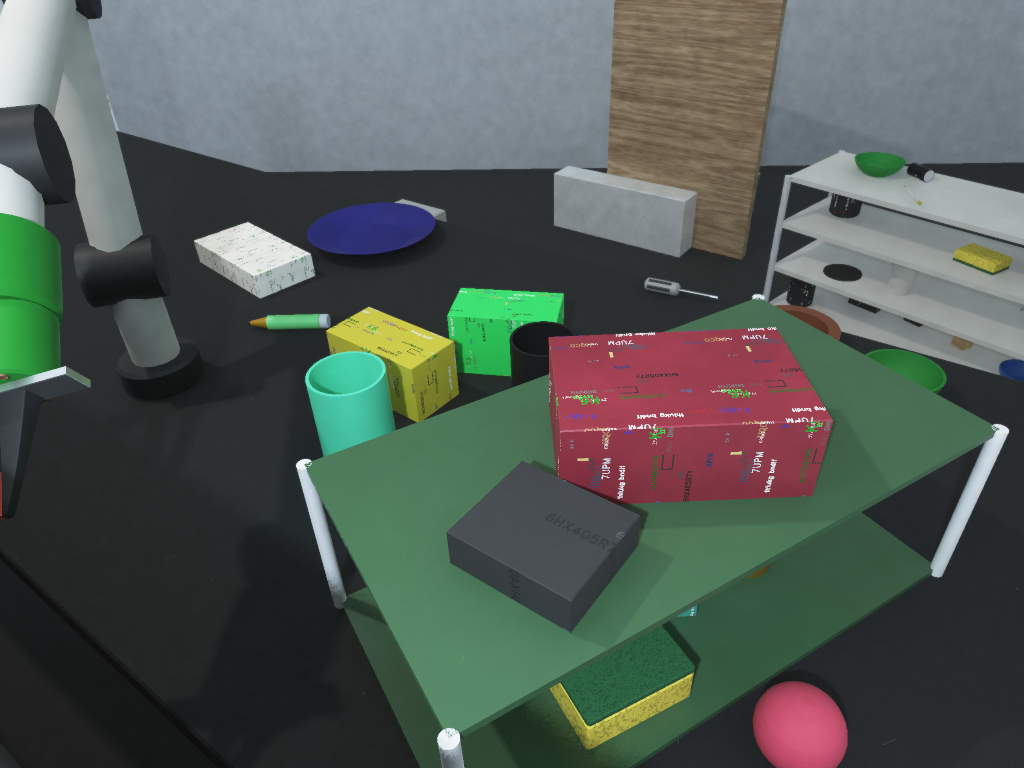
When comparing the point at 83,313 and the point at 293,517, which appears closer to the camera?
the point at 293,517

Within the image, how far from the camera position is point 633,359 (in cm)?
48.9

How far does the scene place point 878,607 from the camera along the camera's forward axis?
0.573 metres

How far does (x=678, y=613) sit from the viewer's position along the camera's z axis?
0.403 metres

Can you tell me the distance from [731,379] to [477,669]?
0.772ft

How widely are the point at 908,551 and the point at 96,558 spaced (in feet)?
2.292

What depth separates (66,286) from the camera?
1.079m

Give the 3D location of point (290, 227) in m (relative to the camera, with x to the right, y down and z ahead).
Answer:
(-0.371, -0.262, 1.228)

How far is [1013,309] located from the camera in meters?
1.874

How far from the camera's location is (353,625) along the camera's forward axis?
1.880ft

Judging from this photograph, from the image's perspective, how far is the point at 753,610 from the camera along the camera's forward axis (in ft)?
1.875

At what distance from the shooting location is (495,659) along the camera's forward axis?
0.380 meters

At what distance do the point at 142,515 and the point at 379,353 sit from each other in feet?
0.891

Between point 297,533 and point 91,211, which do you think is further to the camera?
point 91,211

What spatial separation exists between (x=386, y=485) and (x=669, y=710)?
250mm

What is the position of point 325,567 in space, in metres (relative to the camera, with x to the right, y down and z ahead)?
(-0.144, 0.141, 0.565)

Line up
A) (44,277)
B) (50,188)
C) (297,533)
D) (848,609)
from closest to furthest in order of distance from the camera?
1. (44,277)
2. (50,188)
3. (848,609)
4. (297,533)
